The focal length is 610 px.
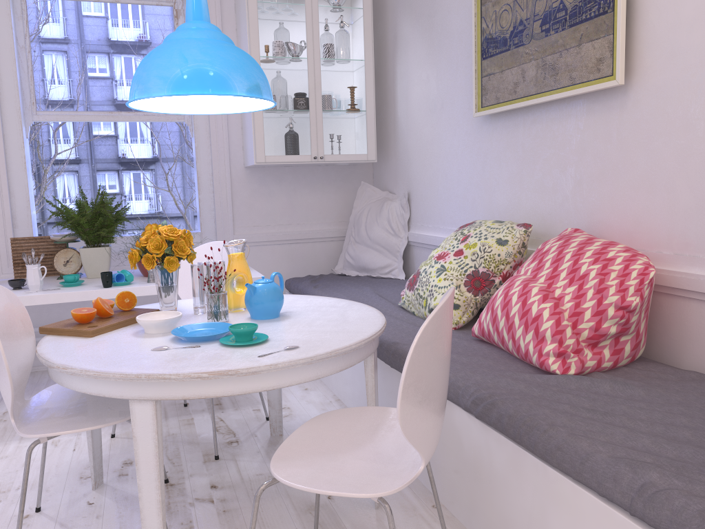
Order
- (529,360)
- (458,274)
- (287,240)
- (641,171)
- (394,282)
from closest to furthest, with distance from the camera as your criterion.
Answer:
1. (529,360)
2. (641,171)
3. (458,274)
4. (394,282)
5. (287,240)

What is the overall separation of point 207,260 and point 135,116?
5.33ft

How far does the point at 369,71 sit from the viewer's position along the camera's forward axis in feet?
13.1

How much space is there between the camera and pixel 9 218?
3.74m

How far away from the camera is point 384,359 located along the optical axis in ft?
7.75

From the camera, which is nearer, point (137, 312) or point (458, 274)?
point (137, 312)

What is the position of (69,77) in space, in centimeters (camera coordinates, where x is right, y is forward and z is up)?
(-180, 389, 119)

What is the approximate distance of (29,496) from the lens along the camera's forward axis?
7.30 feet

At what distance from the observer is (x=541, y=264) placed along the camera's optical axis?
2138 millimetres

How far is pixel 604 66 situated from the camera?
2.15 metres

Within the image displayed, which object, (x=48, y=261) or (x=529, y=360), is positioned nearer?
(x=529, y=360)

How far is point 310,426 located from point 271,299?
59cm

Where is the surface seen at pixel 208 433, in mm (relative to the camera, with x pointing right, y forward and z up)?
(-650, 2751, -762)

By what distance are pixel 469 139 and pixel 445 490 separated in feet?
5.98

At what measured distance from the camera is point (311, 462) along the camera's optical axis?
1448mm

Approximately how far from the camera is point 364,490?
129 centimetres

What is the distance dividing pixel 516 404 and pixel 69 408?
4.44ft

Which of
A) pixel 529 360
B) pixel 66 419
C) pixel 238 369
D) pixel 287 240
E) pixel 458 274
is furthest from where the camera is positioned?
pixel 287 240

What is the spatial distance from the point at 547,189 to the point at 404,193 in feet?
4.87

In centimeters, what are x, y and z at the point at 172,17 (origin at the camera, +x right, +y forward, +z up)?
(-120, 406, 164)

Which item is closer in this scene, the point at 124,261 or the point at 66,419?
the point at 66,419

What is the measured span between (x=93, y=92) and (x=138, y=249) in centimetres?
224

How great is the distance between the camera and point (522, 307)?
2.01m
